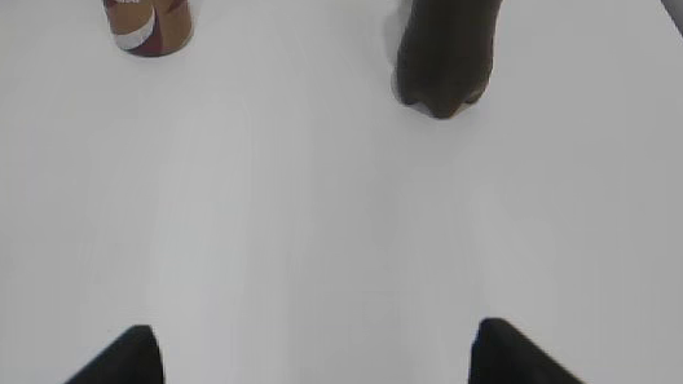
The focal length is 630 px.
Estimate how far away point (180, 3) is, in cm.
42.3
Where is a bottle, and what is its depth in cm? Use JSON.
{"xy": [444, 60], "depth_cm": 37.1}
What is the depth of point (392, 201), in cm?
36.8
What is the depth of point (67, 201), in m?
0.364
